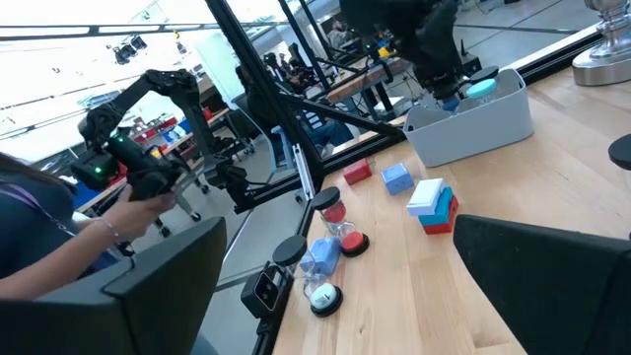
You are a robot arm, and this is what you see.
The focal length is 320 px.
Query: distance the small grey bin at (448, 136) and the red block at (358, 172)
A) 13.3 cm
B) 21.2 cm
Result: B
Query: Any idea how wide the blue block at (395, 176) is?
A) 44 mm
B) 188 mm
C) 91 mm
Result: A
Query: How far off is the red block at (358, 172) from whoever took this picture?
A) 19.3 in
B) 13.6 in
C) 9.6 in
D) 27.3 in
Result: D
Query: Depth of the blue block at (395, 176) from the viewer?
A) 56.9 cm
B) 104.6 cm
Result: A
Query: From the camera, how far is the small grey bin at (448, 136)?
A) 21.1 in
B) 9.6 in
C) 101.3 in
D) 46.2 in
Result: A
